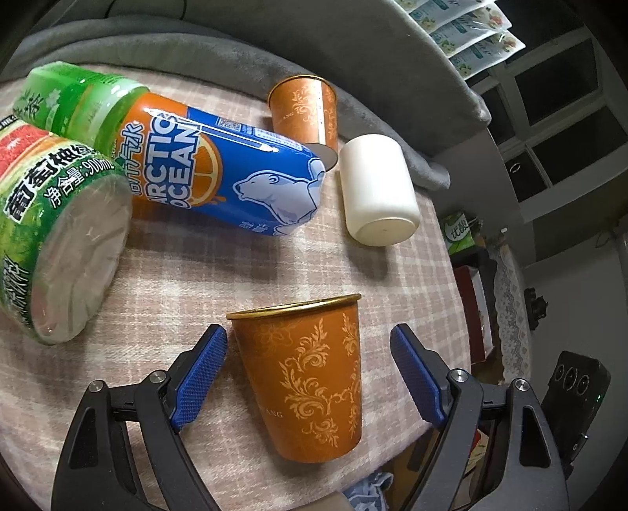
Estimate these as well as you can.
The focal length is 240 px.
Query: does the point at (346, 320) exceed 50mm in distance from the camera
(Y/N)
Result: Y
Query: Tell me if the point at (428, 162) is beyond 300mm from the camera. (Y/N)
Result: Y
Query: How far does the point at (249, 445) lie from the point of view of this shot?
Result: Approximately 115mm.
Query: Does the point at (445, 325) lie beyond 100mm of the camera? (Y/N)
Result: Y
